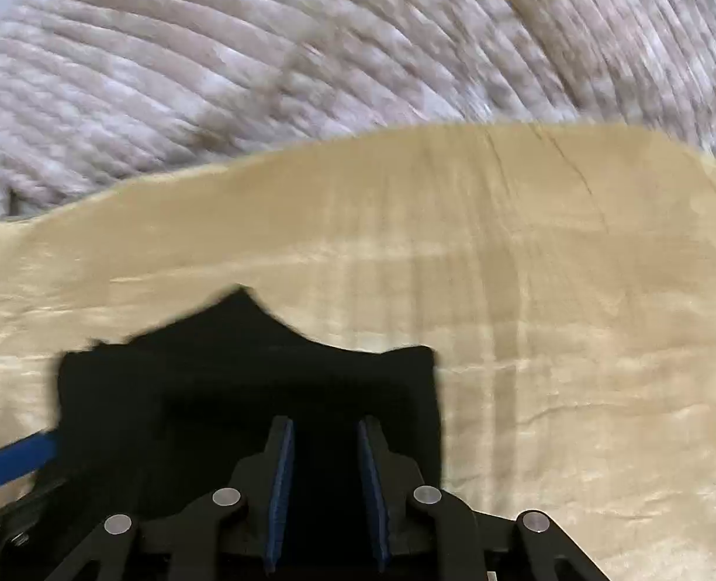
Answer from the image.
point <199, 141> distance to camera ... 376 mm
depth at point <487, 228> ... 201 mm
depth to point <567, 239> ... 184 mm
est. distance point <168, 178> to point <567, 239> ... 389 mm
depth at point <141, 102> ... 351 mm
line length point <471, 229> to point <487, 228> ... 10 mm
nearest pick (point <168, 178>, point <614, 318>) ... point <614, 318>
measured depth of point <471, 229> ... 203 mm
